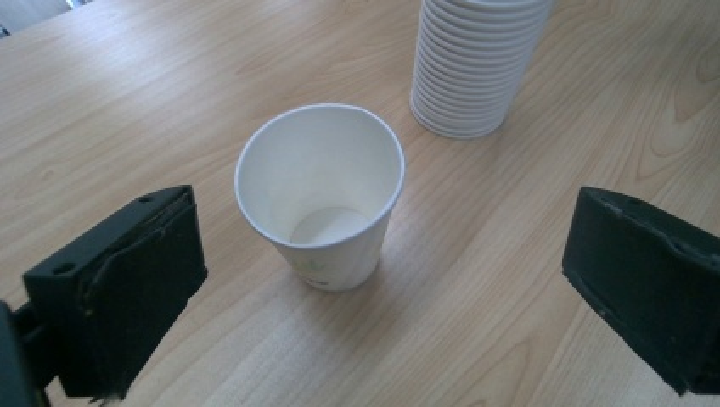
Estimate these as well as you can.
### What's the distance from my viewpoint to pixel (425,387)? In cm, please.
Somewhere near 17.7cm.

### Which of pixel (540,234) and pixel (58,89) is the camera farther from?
I'd go with pixel (58,89).

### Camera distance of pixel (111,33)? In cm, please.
Roughly 33.9cm.

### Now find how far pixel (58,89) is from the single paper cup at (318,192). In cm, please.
Best guess: 25.0cm.

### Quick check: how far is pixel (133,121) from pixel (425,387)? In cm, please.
27.3cm or so.

